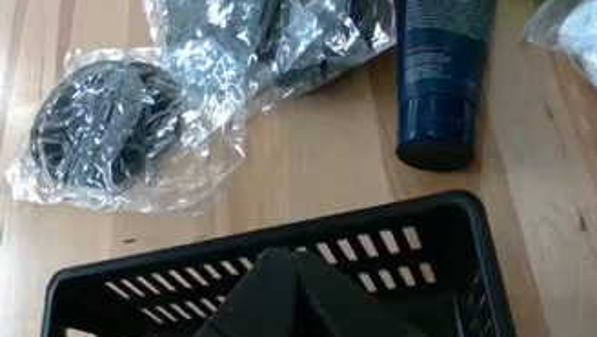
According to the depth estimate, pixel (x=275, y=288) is 0.087m from the camera.
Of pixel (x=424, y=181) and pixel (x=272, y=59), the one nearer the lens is pixel (x=424, y=181).
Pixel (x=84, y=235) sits 0.286m from the camera.
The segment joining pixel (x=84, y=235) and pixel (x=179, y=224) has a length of 0.056m.
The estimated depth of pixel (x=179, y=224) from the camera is 0.267m.
